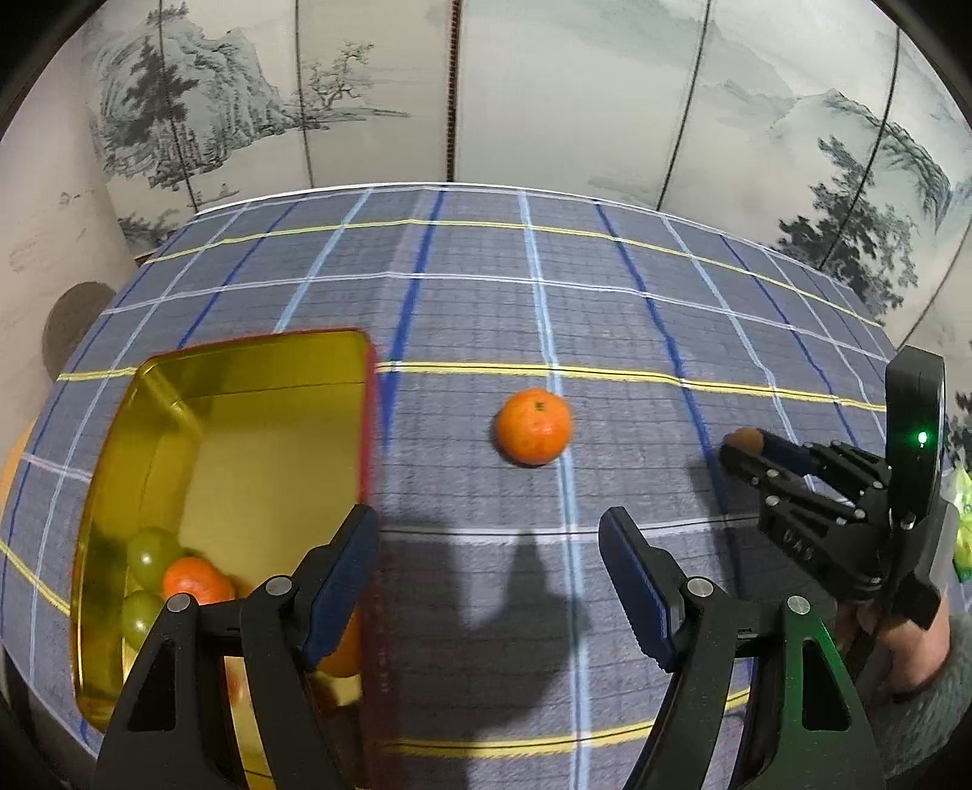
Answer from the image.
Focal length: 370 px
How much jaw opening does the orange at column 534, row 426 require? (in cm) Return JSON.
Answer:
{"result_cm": 3.8}
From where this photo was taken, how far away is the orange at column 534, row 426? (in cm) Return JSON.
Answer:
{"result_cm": 18.6}
